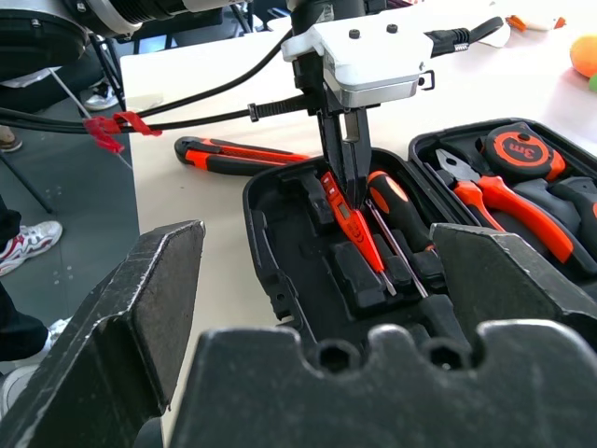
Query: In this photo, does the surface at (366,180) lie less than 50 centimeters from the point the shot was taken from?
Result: yes
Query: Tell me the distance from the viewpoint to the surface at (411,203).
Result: 28.2 centimeters
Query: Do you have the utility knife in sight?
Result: yes
